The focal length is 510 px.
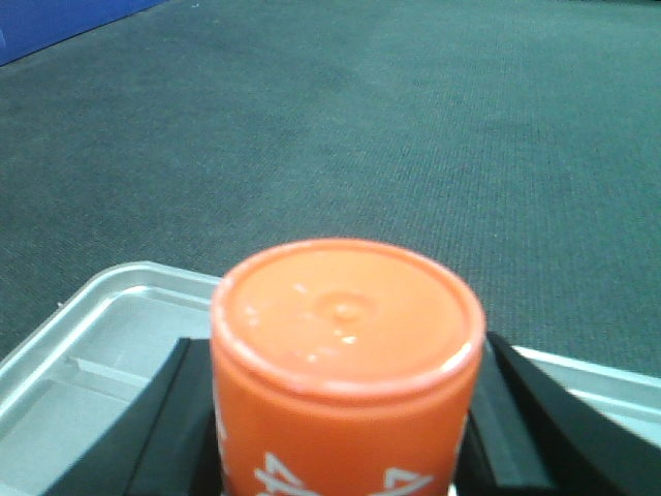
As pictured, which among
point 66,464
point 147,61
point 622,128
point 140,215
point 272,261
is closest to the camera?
point 272,261

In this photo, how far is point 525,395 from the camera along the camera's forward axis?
10.1cm

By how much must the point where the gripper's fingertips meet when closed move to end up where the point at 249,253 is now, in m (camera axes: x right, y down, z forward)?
(-0.036, -0.019, 0.107)

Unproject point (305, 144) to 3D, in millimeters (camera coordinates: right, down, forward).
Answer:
(-15, -53, 318)

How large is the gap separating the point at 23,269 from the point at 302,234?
119 mm

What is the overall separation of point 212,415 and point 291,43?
456 mm

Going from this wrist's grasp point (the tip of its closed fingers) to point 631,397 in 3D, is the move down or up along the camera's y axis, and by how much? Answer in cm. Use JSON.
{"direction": "down", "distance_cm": 2.4}

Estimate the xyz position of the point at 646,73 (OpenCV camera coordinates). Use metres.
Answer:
(0.264, -0.130, 0.431)

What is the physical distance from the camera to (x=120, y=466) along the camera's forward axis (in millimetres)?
73

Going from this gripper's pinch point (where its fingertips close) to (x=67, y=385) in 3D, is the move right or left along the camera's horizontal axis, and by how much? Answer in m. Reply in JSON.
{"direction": "left", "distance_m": 0.085}

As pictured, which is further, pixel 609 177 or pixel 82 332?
pixel 609 177

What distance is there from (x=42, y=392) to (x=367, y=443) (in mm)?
138

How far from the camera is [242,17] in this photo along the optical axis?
0.567m

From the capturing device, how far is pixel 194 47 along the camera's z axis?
47.7 cm

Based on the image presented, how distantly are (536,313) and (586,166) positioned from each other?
0.452 feet

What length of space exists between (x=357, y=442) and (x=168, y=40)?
0.496 meters

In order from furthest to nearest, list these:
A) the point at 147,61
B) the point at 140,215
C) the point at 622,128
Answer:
the point at 147,61, the point at 622,128, the point at 140,215

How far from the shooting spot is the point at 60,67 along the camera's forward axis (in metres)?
0.423

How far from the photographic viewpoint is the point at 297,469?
0.234ft

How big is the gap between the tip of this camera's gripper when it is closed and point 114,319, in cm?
10.6

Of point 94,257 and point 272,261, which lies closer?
point 272,261

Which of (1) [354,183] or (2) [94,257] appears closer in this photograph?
(2) [94,257]

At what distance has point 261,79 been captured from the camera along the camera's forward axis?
1.349 ft

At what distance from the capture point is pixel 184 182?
27.7cm

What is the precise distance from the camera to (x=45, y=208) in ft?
0.831

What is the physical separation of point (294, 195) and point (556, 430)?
0.634 feet

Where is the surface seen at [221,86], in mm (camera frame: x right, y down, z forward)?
(-84, -111, 397)
